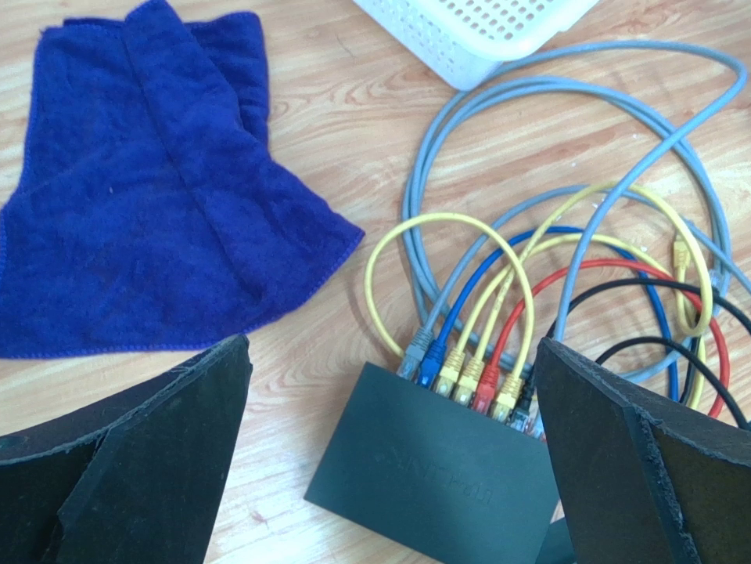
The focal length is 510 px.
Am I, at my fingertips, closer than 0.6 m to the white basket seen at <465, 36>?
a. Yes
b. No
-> a
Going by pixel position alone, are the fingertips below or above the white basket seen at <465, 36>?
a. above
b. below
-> b
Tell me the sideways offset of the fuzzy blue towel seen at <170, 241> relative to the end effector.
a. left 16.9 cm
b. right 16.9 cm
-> a
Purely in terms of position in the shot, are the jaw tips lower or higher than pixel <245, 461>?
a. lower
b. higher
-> b
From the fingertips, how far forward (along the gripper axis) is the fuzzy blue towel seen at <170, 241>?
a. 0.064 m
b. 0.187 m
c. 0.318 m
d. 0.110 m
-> b
